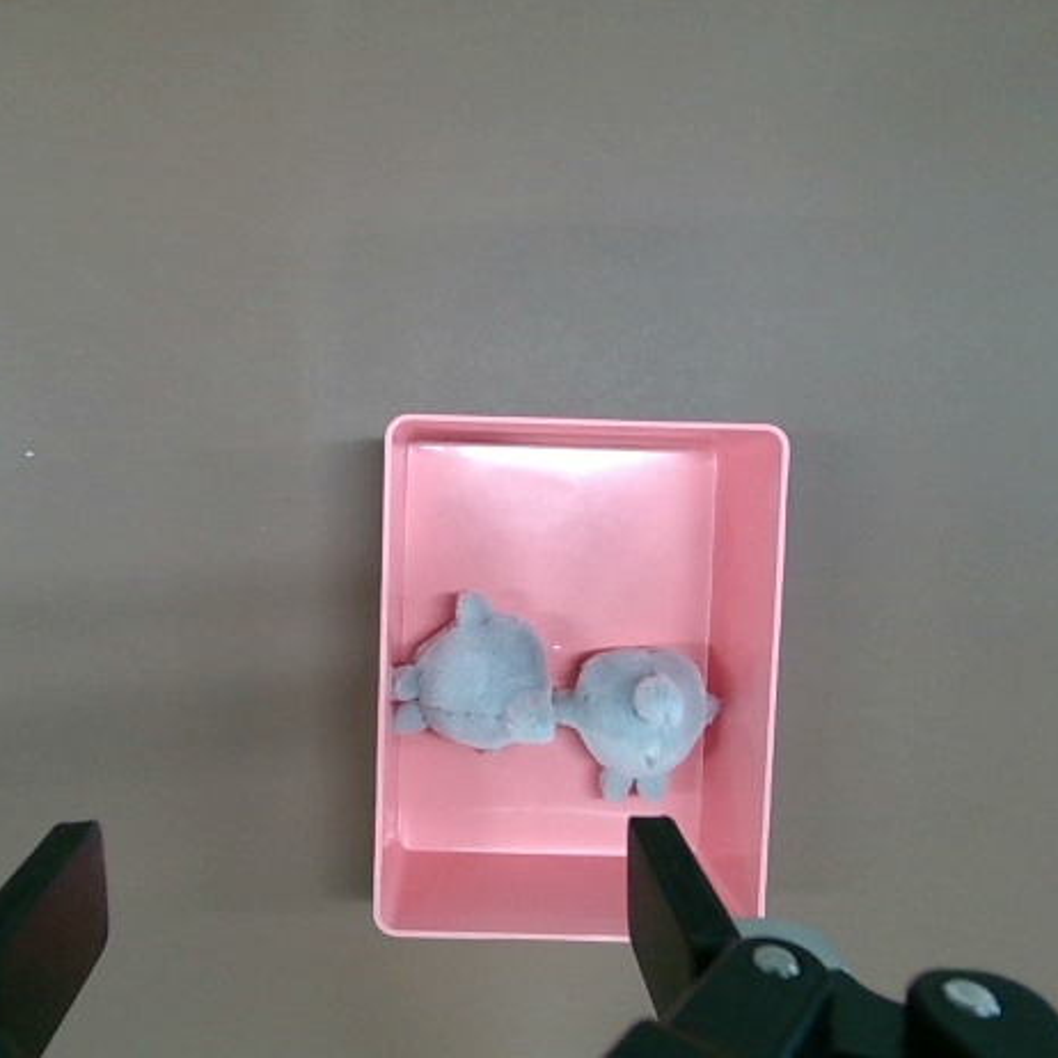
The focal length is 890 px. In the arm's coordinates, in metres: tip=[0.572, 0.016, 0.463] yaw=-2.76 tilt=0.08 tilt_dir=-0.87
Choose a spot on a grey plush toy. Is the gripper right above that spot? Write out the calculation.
Grey plush toy: at (477, 685)
Spot straight below the gripper: (420, 568)
Error right in the picture ≈ 0.037 m
Error up in the picture ≈ -0.070 m
Picture right, in the arm's axes = (cos(yaw), sin(yaw)) = (cos(-2.76), sin(-2.76)) = (-0.928, -0.372)
Picture up, in the arm's axes = (-sin(yaw), cos(yaw)) = (0.372, -0.928)
Move = error right × picture right + error up × picture up = 0.037 × (-0.928, -0.372) + (-0.070) × (0.372, -0.928) = (-0.060, 0.051) m
New position = tip + move = (0.572, 0.016) + (-0.060, 0.051) = (0.512, 0.067) m
Length of the move = √((-0.060)² + 0.051²) = 0.079 m
Lined up (within 0.02 m)? 0.079 ≥ 0.02, so no
